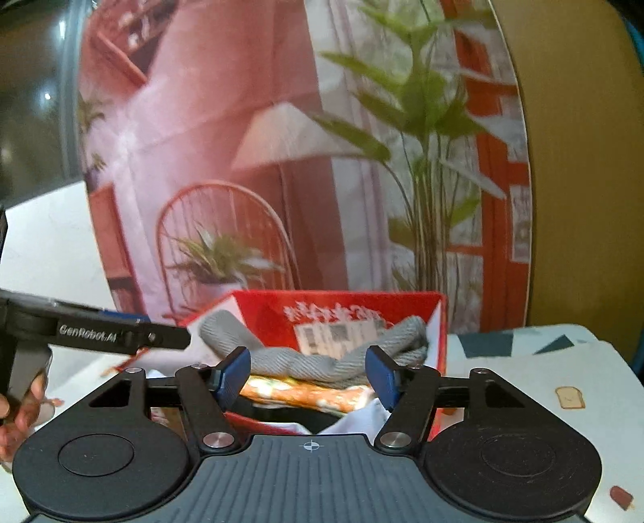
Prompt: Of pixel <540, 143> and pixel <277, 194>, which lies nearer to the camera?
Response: pixel <540, 143>

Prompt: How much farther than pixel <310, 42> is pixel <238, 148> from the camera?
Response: 13.5 centimetres

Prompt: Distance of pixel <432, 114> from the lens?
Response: 46.2 centimetres

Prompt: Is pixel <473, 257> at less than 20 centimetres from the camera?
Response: no

